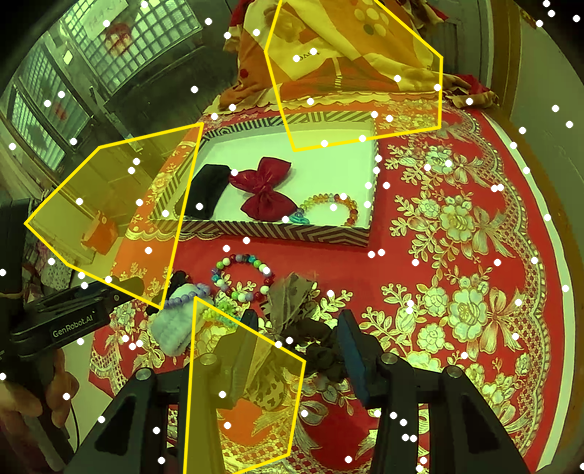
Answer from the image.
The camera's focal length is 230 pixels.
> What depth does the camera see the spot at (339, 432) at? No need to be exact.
16 cm
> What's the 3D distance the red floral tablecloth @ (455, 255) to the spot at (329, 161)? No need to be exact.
21 cm
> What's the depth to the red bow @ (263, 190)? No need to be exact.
28 cm
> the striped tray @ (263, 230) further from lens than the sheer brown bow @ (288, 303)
yes
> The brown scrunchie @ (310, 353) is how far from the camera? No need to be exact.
18 cm
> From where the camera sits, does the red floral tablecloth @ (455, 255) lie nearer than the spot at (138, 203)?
yes
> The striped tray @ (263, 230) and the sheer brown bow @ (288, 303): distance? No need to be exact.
9 cm
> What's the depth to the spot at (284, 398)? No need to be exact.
18 cm
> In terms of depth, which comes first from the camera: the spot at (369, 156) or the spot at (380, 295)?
the spot at (380, 295)
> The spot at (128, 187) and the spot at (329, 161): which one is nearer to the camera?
the spot at (329, 161)
